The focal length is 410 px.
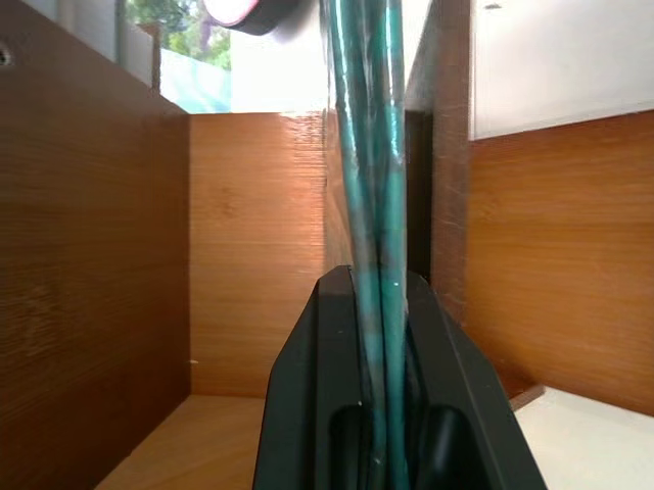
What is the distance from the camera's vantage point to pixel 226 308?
23.1 centimetres

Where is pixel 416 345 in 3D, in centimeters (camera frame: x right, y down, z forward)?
(1.4, 1.6, 6.5)

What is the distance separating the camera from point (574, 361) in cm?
23.4

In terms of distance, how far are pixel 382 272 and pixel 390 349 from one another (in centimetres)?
1.3

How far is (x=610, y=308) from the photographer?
219 millimetres

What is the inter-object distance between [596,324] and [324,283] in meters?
0.213

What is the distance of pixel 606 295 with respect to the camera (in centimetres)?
21.9

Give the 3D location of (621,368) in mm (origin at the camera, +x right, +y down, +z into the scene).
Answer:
(160, 66, 217)

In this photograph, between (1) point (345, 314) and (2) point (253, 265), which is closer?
(1) point (345, 314)

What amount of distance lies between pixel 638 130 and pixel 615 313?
9.8 centimetres

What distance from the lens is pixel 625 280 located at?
0.213 meters

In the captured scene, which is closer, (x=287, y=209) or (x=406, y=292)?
(x=406, y=292)

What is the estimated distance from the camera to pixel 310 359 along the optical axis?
2.52 inches

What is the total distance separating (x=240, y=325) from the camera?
9.11 inches

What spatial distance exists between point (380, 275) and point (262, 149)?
177 millimetres

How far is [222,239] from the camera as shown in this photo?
9.05 inches

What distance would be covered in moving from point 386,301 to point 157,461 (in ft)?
0.526

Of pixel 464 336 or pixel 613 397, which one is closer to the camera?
pixel 464 336

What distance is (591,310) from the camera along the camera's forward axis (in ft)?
0.741

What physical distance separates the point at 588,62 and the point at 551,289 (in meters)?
0.134

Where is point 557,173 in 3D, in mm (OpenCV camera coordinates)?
(135, -44, 235)
